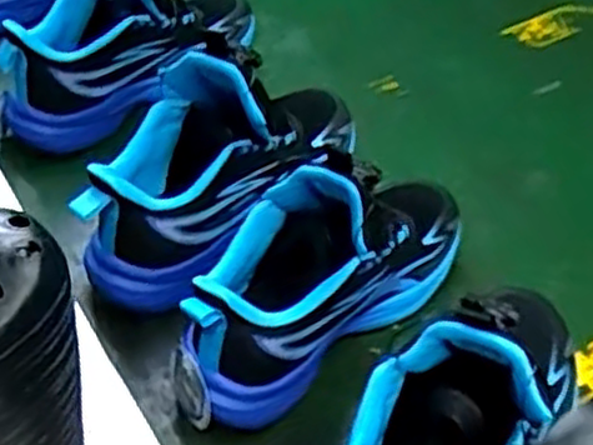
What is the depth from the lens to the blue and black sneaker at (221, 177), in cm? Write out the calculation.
Edge pixels: (99, 296), (331, 93)
Actual size parallel to the image plane ≈ 21.8 cm
Size in pixels = √((331 − 99)² + (296 − 93)²) = 308 px
Focal length ≈ 860 px
Distance = focal length × actual size / size in pixels = 860 × 21.8 / 308 = 60.9 cm
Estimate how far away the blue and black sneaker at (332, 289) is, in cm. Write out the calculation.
Edge pixels: (177, 407), (451, 194)
Actual size parallel to the image plane ≈ 21.8 cm
Size in pixels = √((451 − 177)² + (407 − 194)²) = 347 px
Distance = focal length × actual size / size in pixels = 860 × 21.8 / 347 = 54.0 cm
